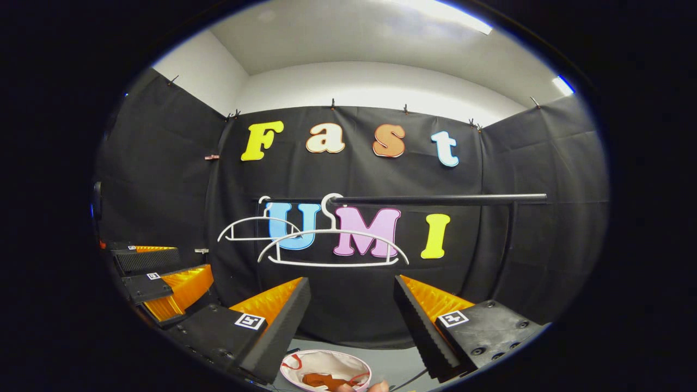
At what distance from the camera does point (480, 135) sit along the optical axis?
1.08 m

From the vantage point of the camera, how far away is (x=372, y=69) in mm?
1321

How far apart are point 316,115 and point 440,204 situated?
43.80 inches

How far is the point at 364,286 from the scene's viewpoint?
2.959 feet

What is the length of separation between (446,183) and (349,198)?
87.0cm

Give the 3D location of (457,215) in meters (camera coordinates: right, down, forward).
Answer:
(0.680, 0.109, 0.956)

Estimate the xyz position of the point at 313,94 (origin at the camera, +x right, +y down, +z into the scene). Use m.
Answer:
(-0.312, -1.039, 1.231)

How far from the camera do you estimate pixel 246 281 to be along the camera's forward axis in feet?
2.90

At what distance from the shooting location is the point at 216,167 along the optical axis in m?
0.92

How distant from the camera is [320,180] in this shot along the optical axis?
98.6 cm

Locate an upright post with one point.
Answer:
[509, 239]

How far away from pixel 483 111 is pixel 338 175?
1853 millimetres

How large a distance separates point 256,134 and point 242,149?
149 millimetres

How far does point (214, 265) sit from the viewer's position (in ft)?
2.79

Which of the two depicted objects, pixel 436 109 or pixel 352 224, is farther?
pixel 436 109

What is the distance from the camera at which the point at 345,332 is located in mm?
850

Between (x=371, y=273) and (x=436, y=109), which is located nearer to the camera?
(x=371, y=273)
